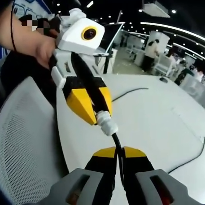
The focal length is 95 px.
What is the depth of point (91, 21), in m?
0.11
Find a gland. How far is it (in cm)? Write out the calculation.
Location: (107, 123)
Edges: (98, 111), (113, 133)
Size in pixels = sqrt((113 - 98)^2 + (133 - 111)^2) = 27 px
Real size ≈ 3.2 cm
Distance from the camera = focal length * real size / size in pixels = 95 * 3.2 / 27 = 11.3 cm
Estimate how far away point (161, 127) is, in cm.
37.1
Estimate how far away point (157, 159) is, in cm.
24.9
